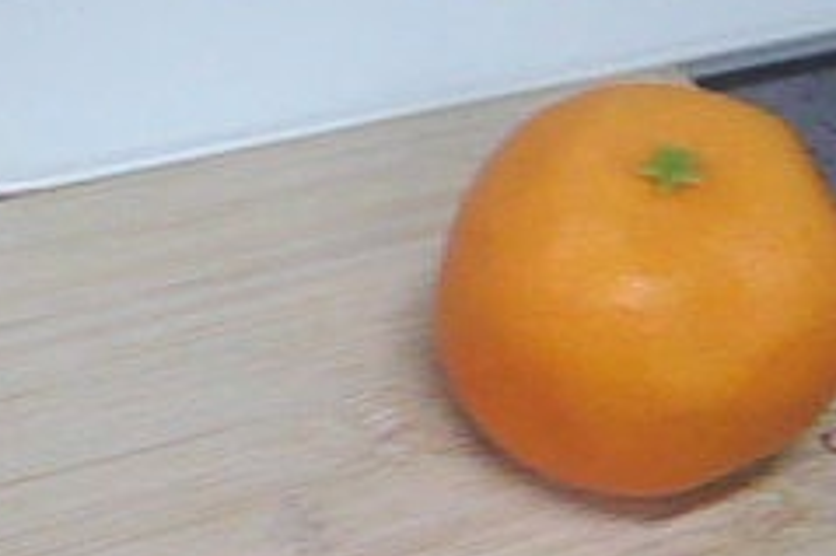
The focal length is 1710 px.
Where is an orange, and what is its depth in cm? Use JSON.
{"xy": [655, 305], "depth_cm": 28.3}
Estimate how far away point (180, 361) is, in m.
0.333
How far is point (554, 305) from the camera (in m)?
0.288
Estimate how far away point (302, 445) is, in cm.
32.1
